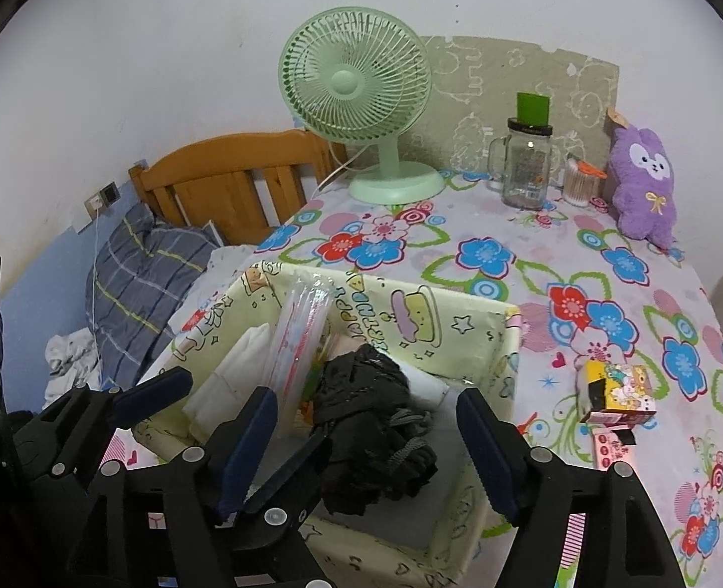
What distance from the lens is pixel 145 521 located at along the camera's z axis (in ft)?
0.178

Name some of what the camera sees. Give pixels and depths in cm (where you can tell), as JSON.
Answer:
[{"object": "crumpled black cloth", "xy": [368, 385], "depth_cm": 15.8}, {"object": "purple plush", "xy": [642, 181]}, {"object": "clear striped plastic bag", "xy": [298, 331]}, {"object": "pink card", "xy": [610, 450], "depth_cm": 15.3}, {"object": "small yellow box", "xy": [613, 385], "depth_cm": 17.7}, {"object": "yellow cartoon-print fabric box", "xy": [418, 311], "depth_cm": 18.9}]

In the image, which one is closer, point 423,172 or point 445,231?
point 445,231

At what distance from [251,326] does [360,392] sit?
11.8 cm

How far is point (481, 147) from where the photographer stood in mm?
520

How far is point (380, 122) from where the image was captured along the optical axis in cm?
36.9

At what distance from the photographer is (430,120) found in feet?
1.728

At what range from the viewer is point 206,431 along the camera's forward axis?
0.157 meters

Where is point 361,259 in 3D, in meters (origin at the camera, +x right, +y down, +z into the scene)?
(0.000, -0.042, 0.381)

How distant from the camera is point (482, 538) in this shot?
142 mm

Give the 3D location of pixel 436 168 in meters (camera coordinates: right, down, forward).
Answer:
(0.155, -0.264, 0.592)

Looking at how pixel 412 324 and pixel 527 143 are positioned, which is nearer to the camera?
pixel 412 324

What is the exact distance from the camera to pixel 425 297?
0.182m

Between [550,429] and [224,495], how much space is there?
22.8cm

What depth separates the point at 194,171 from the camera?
806mm

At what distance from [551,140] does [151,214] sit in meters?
1.307

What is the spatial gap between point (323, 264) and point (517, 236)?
26.4 cm

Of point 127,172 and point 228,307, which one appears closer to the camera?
point 228,307
